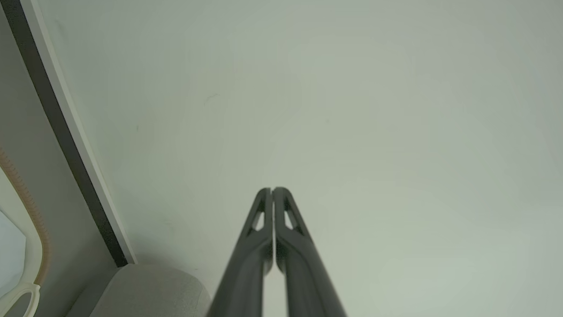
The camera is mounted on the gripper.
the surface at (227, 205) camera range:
27 in
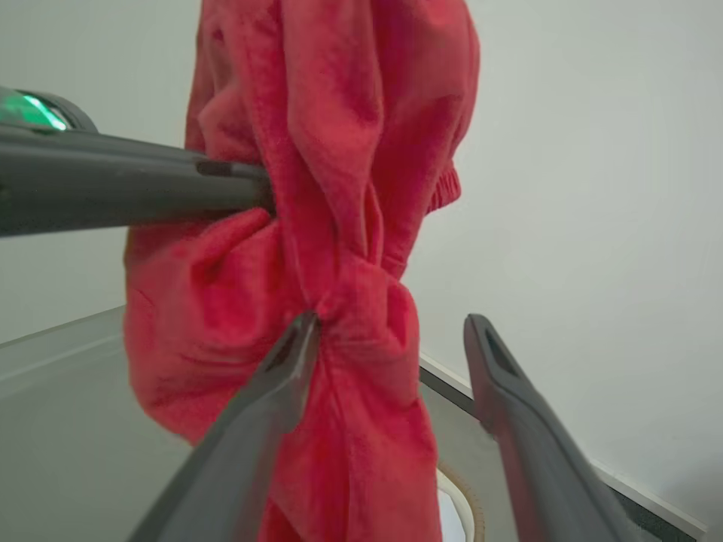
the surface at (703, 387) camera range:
17 in
